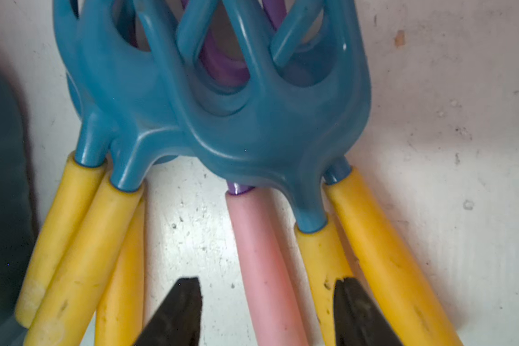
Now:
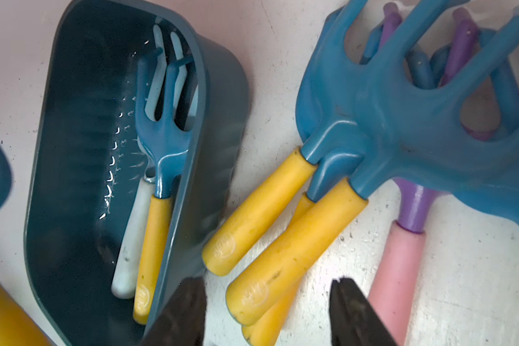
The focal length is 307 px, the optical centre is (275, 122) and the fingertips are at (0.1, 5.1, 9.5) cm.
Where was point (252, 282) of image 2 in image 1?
[43, 323]
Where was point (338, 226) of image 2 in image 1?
[117, 229]
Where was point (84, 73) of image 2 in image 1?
out of view
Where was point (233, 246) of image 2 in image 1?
[42, 291]
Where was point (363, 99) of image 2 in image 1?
[93, 82]
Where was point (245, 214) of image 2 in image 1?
[41, 250]
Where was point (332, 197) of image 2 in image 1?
[97, 202]
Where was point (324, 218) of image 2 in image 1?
[95, 228]
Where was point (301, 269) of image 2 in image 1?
[92, 288]
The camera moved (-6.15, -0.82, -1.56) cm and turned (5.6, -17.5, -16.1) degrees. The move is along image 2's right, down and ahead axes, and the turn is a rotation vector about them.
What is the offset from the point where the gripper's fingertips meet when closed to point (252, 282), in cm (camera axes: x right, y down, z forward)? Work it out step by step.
In image 1: (43, 323)
Lens distortion: small
With the camera's turn undone = (43, 323) rotated by (-5.6, 17.5, 16.1) degrees = (116, 274)
Disparity in x = 116 − 252 = -136 px
Pixels from centre = 116 − 275 = -159 px
Depth = (focal length × move right − pixels from centre × move ahead) ÷ disparity = (307 × (-6.15) − (-159) × (-1.56)) ÷ (-136) = (-1888.05 − 248.04) ÷ (-136) = -2136.09 ÷ (-136) = 15.7 cm
Right of the camera ≈ -1.1 cm
Down from the camera ≈ 7.7 cm
Offset = (right, down, depth) − fingertips = (-1.1, 7.7, 15.7) − (0.1, 5.1, 9.5) = (-1.2, 2.6, 6.2) cm
Is that point where the fingertips would close? no
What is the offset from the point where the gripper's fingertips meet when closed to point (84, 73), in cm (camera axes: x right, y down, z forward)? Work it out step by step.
In image 1: out of view, so can't triangulate
Estimated depth ≈ 26.8 cm
Right of the camera ≈ -16.7 cm
Down from the camera ≈ -3.9 cm
Offset = (right, down, depth) − fingertips = (-16.7, -3.9, 26.8) − (0.1, 5.1, 9.5) = (-16.8, -9.0, 17.3) cm
Is that point where the fingertips would close? no
